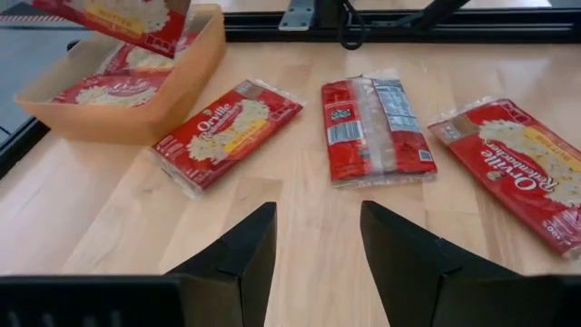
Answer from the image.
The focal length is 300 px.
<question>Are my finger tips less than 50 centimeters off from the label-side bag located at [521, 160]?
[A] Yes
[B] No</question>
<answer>A</answer>
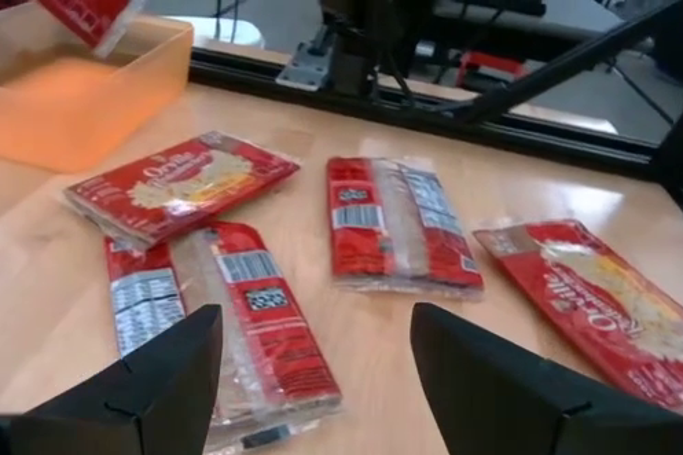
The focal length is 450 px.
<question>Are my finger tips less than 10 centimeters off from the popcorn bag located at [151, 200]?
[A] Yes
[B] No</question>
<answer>B</answer>
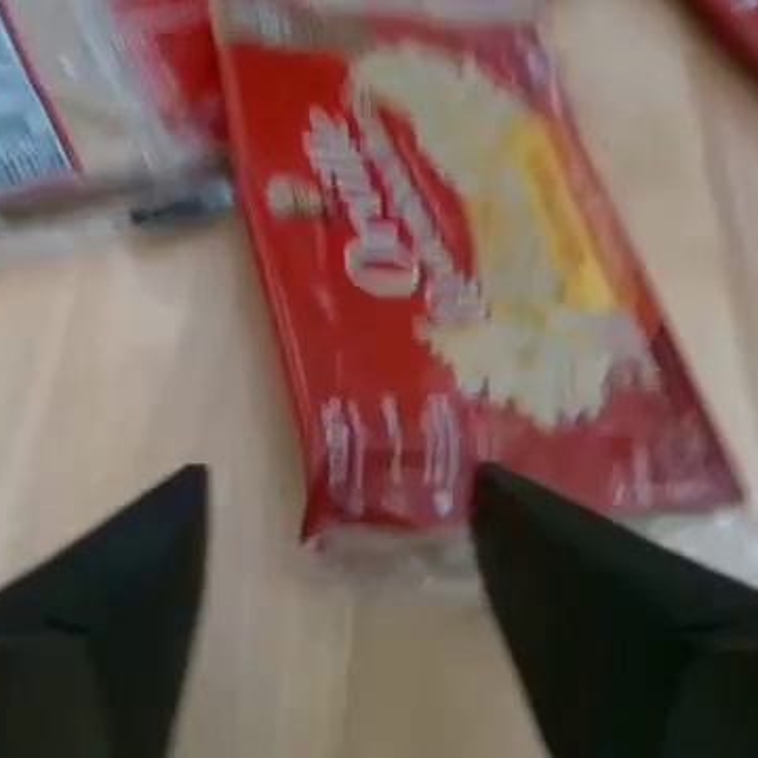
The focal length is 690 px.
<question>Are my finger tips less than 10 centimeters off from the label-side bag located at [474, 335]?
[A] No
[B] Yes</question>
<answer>B</answer>
